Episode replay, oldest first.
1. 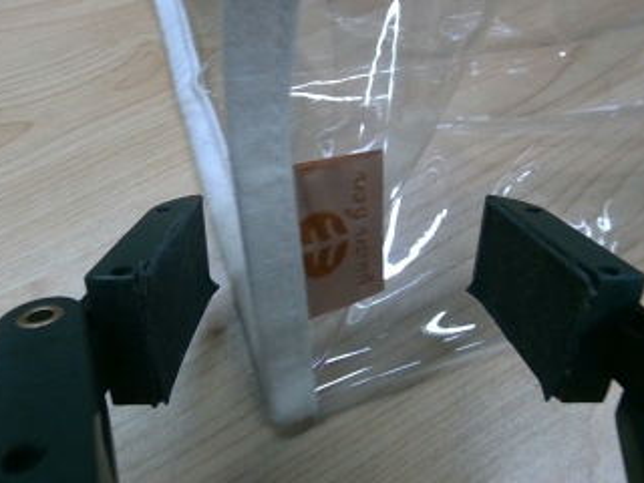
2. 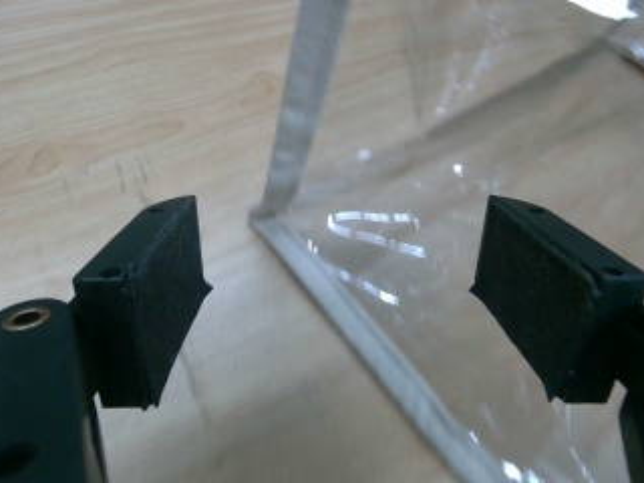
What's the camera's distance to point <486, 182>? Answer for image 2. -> Around 7.8 inches
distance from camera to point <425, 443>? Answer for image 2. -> Around 5.4 inches
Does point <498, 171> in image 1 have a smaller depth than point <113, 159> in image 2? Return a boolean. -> True
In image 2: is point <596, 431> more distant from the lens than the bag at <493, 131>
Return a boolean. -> False
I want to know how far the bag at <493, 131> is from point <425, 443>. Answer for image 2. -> Around 6.0 inches
